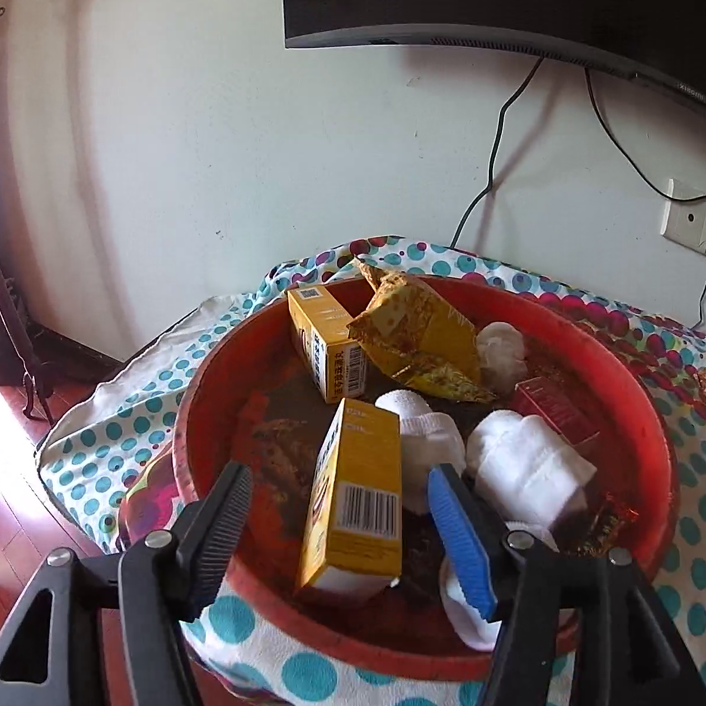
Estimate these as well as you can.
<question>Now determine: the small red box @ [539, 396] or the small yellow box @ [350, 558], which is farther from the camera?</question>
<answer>the small red box</answer>
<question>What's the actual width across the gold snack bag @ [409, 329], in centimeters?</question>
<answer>approximately 6.3 cm</answer>
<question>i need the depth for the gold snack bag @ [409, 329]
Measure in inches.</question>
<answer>approximately 8.7 in</answer>
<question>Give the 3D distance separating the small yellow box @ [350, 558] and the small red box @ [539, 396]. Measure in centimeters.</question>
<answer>approximately 17.5 cm</answer>
